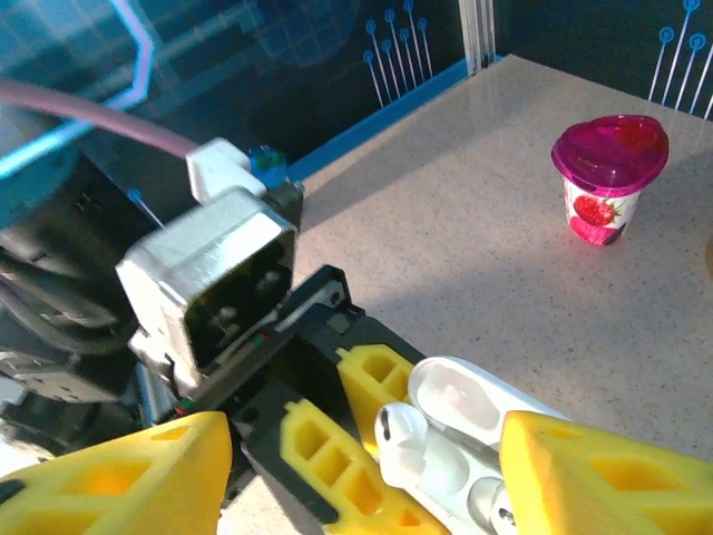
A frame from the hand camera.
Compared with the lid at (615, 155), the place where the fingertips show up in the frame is lower.
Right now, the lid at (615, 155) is 40.1 cm from the gripper tips.
